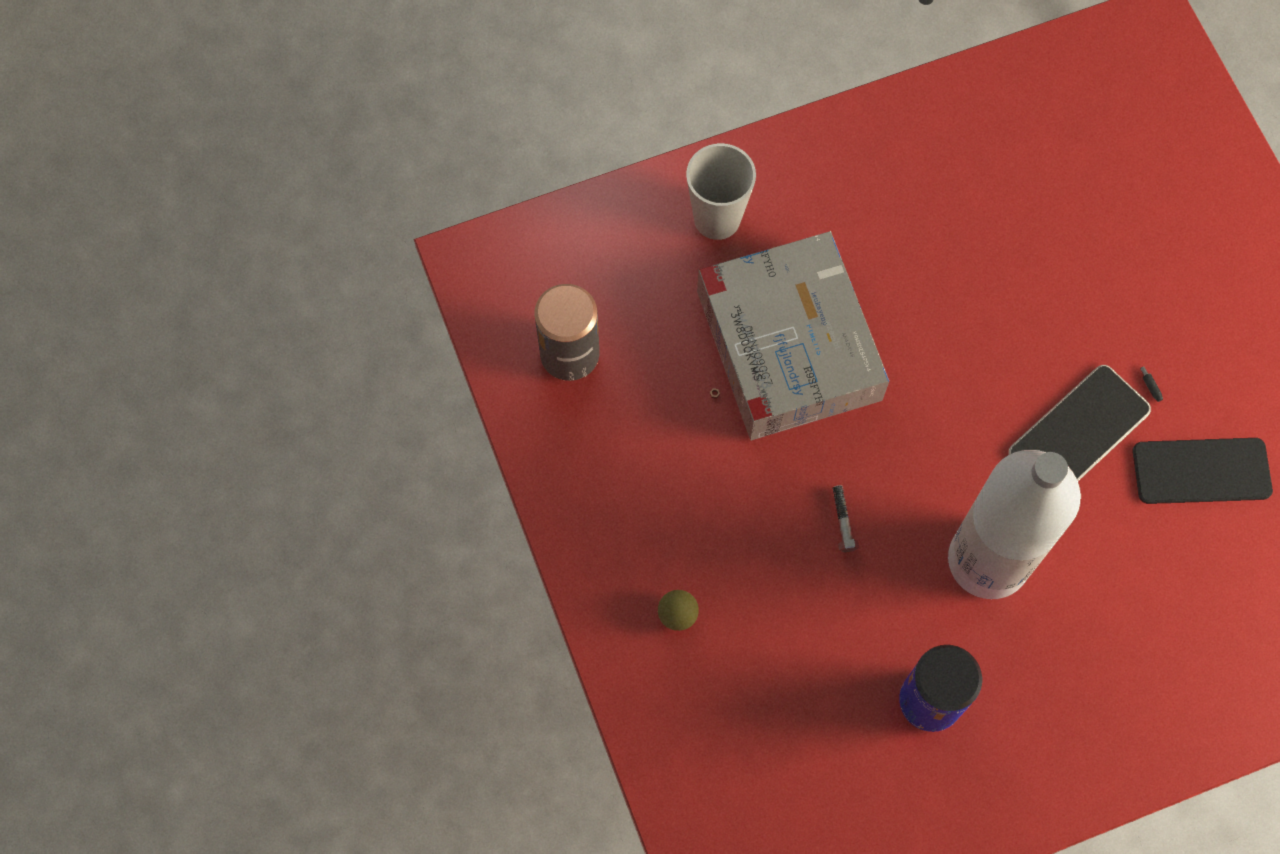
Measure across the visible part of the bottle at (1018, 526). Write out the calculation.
True size ≈ 8.3 cm
Edge pixels: (976, 498), (1050, 548)
Size in the image = √((1050 − 976)² + (548 − 498)²) = 89 px
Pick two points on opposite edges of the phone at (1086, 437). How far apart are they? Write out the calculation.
True size ≈ 7.4 cm
Edge pixels: (1056, 405), (1103, 455)
Size in the image = √((1103 − 1056)² + (455 − 405)²) = 69 px
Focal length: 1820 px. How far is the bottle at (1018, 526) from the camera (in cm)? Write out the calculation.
Distance from the camera = focal length × true size ÷ size in the image = 1820 × 8.3 ÷ 89 = 169.7 cm
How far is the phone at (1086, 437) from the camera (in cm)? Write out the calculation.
Distance from the camera = focal length × true size ÷ size in the image = 1820 × 7.4 ÷ 69 = 195.2 cm
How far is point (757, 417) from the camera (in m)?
1.932
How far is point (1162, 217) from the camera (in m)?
2.079
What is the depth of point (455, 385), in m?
2.967
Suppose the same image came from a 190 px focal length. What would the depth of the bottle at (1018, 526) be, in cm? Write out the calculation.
Distance from the camera = focal length × true size ÷ size in the image = 190 × 8.3 ÷ 89 = 17.7 cm
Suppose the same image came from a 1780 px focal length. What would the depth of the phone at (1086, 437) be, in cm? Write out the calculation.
Distance from the camera = focal length × true size ÷ size in the image = 1780 × 7.4 ÷ 69 = 190.9 cm
